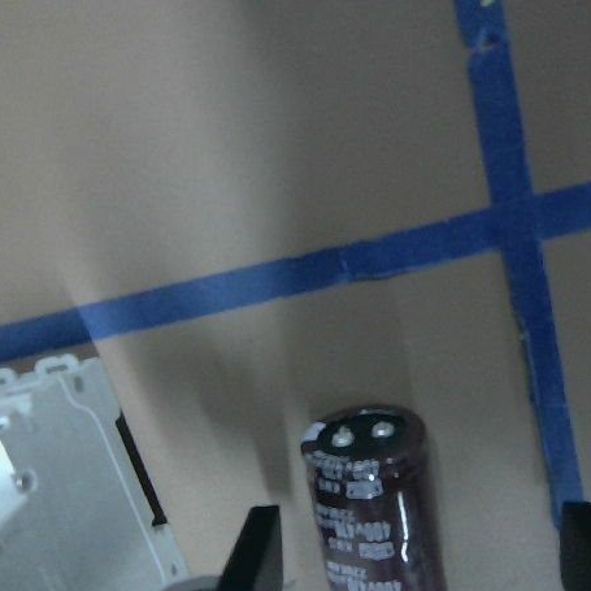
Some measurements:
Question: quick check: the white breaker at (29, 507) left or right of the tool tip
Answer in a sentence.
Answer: With the gripper as reference, the white breaker at (29, 507) sits to the left.

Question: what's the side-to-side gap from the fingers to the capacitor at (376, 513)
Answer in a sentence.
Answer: Compared with the fingertips, the capacitor at (376, 513) sits off to the side by 0.4in left.

